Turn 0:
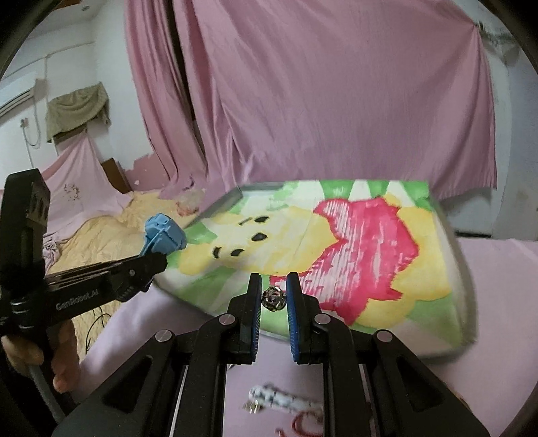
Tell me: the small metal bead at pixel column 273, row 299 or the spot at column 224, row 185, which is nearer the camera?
The small metal bead at pixel column 273, row 299
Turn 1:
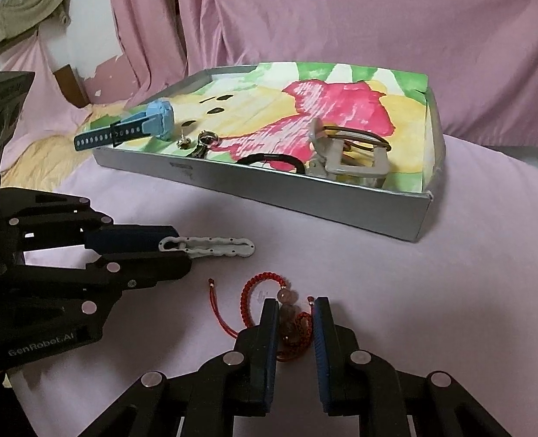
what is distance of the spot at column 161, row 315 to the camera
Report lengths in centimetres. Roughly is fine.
13 centimetres
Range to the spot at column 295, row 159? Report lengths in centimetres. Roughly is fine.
20 centimetres
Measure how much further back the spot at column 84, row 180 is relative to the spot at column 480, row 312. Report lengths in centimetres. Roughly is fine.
15 centimetres
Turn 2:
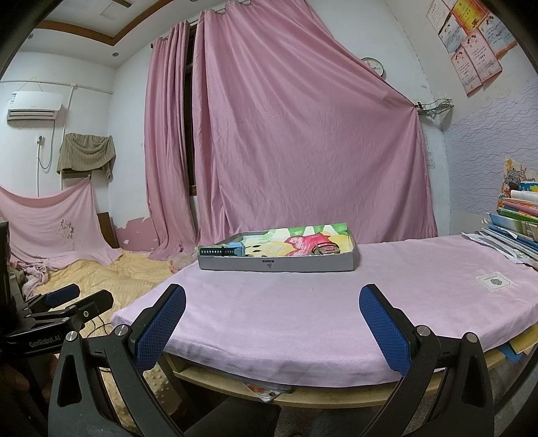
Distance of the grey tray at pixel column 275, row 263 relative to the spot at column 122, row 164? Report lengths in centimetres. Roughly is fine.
237 centimetres
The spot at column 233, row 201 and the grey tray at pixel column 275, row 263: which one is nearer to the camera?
The grey tray at pixel column 275, row 263
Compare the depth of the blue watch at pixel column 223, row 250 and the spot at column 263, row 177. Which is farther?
The spot at column 263, row 177
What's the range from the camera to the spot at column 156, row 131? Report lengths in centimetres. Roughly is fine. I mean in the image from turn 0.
133 centimetres
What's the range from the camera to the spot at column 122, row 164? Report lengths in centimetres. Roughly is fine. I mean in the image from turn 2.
184 centimetres
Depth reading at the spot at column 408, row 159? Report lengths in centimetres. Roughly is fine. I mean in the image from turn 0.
72 centimetres
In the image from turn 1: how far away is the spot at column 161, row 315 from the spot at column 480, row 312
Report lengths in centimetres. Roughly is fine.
17 centimetres
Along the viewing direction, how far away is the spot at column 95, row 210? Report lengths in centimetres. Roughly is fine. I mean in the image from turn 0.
147 centimetres
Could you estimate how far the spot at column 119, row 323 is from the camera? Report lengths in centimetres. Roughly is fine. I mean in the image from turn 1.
13 centimetres
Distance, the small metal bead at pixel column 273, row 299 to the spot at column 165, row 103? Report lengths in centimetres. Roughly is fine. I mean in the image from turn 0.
145 centimetres
